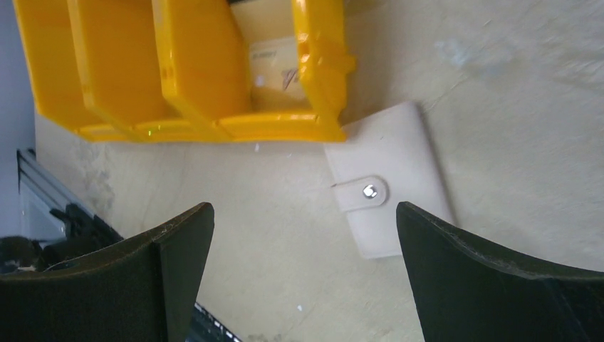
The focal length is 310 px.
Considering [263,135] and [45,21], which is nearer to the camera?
[263,135]

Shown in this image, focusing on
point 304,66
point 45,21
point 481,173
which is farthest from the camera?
point 45,21

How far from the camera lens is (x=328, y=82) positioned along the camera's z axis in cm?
19.6

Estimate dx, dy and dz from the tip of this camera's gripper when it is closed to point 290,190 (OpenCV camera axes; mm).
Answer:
(-15, -2, 139)

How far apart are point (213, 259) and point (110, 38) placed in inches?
10.00

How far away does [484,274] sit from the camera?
76mm

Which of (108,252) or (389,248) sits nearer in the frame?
(108,252)

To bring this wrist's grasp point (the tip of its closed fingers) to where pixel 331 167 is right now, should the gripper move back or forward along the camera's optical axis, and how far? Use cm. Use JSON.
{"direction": "forward", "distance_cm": 10.2}

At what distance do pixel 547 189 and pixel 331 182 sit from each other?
0.149 m

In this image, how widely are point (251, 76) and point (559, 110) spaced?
9.03 inches

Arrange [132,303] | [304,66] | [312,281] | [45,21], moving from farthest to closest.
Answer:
[45,21]
[312,281]
[304,66]
[132,303]

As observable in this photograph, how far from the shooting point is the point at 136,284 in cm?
8.2

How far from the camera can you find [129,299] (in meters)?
0.079

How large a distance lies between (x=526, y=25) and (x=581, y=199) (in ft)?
0.356

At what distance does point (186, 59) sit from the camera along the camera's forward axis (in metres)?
0.231

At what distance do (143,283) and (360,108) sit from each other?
0.197 m

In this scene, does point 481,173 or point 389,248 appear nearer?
point 481,173

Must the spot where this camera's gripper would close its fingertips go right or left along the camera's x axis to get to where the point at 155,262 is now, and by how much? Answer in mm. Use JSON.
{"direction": "left", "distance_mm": 44}

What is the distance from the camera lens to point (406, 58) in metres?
0.218

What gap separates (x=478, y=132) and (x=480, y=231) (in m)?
0.069

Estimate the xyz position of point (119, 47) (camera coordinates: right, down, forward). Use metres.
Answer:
(-0.187, -0.128, 0.304)

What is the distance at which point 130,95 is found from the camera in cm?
31.6

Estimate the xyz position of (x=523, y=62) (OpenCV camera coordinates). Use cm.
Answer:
(13.1, -6.9, 18.5)

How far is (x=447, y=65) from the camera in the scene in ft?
0.674

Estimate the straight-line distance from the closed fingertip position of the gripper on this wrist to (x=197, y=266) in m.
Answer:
0.054

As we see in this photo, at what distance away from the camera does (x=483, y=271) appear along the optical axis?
0.250 feet

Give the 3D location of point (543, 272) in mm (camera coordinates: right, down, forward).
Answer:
(50, 21, 65)
